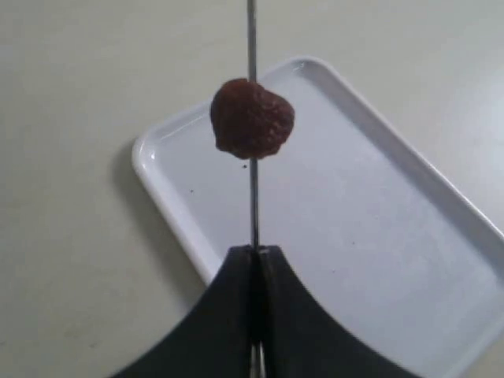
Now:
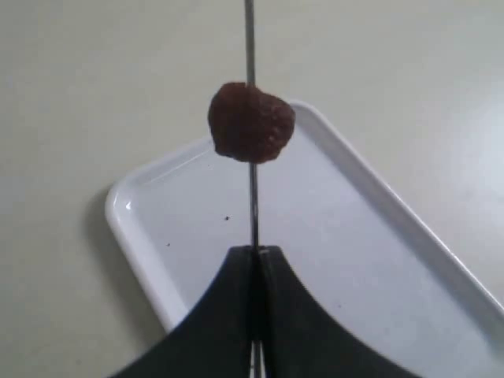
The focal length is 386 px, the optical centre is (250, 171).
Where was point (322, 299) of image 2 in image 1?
[338, 238]
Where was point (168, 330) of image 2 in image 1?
[195, 264]
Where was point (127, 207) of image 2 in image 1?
[152, 157]
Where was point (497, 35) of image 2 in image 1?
out of view
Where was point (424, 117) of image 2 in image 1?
[436, 70]
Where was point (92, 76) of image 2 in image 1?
[112, 38]
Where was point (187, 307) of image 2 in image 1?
[212, 245]
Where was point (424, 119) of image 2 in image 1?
[436, 72]
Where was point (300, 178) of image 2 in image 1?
[315, 129]
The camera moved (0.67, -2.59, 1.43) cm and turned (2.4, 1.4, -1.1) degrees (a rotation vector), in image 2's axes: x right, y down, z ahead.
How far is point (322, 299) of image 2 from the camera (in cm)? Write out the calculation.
Same point in image 1: (338, 238)
Lens distortion: small
With the camera's turn undone = (338, 238) rotated by (-2.4, -1.4, 1.1) degrees = (327, 256)
Parallax in y = 256 - 299 = -43 px
Pixels from centre = 256 - 171 = 85 px
Depth = (focal length × move down - pixels from centre × move ahead) / parallax = (386 × (-2.59) - 85 × 1.43) / (-43) = (-999.74 - 121.55) / (-43) = -1121.29 / (-43) = 26.1 cm
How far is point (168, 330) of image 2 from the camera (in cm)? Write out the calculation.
Same point in image 1: (195, 264)
Lens distortion: small
With the camera's turn undone = (195, 264) rotated by (-2.4, -1.4, 1.1) degrees = (183, 281)
Parallax in y = 281 - 330 = -49 px
Pixels from centre = 281 - 171 = 110 px
Depth = (focal length × move down - pixels from centre × move ahead) / parallax = (386 × (-2.59) - 110 × 1.43) / (-49) = (-999.74 - 157.3) / (-49) = -1157.04 / (-49) = 23.6 cm
